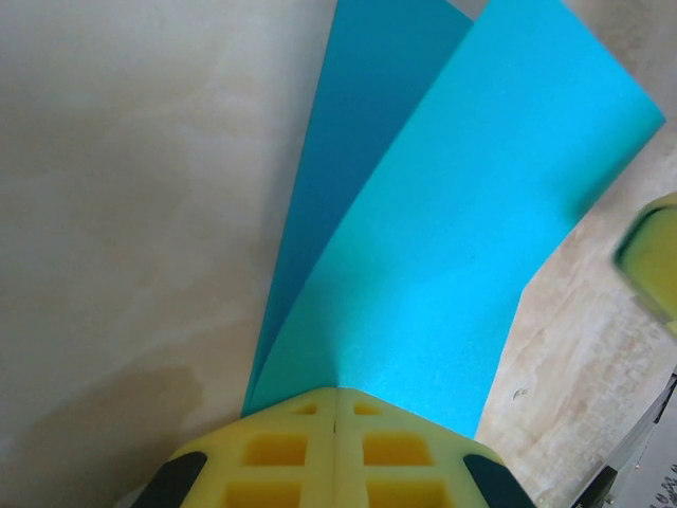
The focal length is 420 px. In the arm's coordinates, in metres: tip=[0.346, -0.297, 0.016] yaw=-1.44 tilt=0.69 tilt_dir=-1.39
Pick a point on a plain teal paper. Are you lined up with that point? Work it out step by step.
Plain teal paper: at (388, 48)
Spot straight below the gripper: (332, 407)
Error right in the image ≈ 0.010 m
Error up in the image ≈ 0.073 m
Image right, in the arm's axes = (cos(yaw), sin(yaw)) = (cos(-1.44), sin(-1.44)) = (0.130, -0.991)
Image up, in the arm's axes = (-sin(yaw), cos(yaw)) = (0.991, 0.130)
Move = error right × image right + error up × image up = 0.010 × (0.130, -0.991) + 0.073 × (0.991, 0.130) = (0.074, 0.000) m
Target = tip + move = (0.346, -0.297) + (0.074, 0.000) = (0.420, -0.297) m
Distance to move = √(0.074² + 0.000²) = 0.074 m
Lined up (within 0.02 m)? 0.074 ≥ 0.02, so no
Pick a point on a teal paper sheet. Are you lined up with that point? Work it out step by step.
Teal paper sheet: at (405, 269)
Spot straight below the gripper: (332, 407)
Error right in the image ≈ 0.018 m
Error up in the image ≈ 0.030 m
Image right, in the arm's axes = (cos(yaw), sin(yaw)) = (cos(-1.44), sin(-1.44)) = (0.130, -0.991)
Image up, in the arm's axes = (-sin(yaw), cos(yaw)) = (0.991, 0.130)
Move = error right × image right + error up × image up = 0.018 × (0.130, -0.991) + 0.030 × (0.991, 0.130) = (0.032, -0.014) m
Target = tip + move = (0.346, -0.297) + (0.032, -0.014) = (0.378, -0.311) m
Distance to move = √(0.032² + (-0.014)²) = 0.035 m
Lined up (within 0.02 m)? 0.035 ≥ 0.02, so no
